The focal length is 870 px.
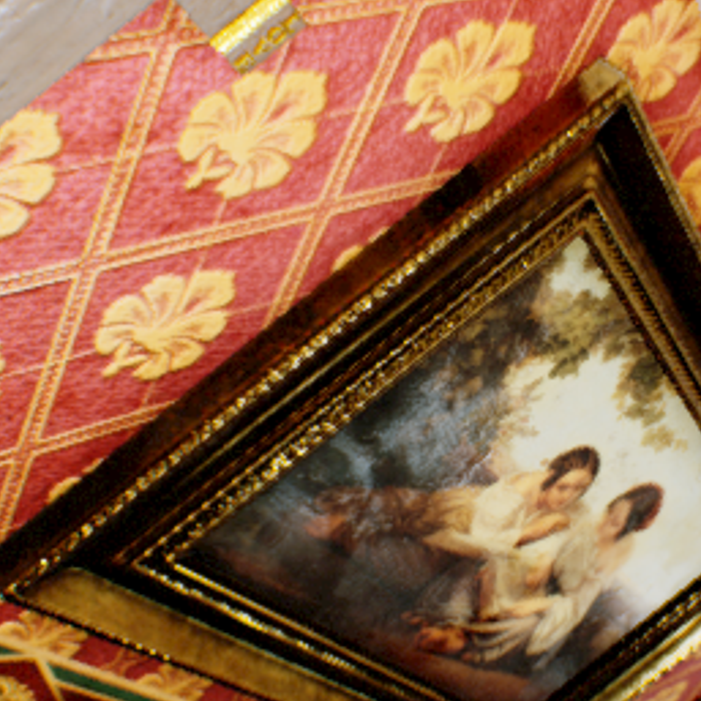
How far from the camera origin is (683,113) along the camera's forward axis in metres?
1.59

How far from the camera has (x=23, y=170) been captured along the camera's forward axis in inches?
51.8

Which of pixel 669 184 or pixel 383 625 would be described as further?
pixel 383 625

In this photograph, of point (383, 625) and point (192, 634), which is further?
point (383, 625)

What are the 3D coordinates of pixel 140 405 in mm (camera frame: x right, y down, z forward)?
(-344, 93, 1603)

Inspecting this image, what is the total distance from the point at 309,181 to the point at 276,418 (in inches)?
17.9

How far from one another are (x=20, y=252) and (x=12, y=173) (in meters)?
0.12

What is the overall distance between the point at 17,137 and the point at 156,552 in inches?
31.7

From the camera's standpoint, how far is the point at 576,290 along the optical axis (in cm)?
173

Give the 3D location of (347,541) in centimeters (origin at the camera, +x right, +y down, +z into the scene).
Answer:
(1, 42, 194)

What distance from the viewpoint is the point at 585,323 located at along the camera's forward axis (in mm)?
1793

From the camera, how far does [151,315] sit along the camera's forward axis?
1.51m

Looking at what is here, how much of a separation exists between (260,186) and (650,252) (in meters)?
0.80

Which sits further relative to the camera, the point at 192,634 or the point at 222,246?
the point at 192,634

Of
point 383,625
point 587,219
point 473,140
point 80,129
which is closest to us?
point 80,129

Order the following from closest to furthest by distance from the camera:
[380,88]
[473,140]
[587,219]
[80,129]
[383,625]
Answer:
[80,129] → [380,88] → [473,140] → [587,219] → [383,625]

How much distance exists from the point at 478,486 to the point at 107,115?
3.70ft

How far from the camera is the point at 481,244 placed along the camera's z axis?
1574mm

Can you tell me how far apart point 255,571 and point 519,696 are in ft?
3.83

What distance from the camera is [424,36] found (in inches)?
53.7

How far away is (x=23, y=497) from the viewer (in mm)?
1641

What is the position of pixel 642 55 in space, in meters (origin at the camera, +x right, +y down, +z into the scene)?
(0.53, -0.53, 1.49)

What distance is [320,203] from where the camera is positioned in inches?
58.2
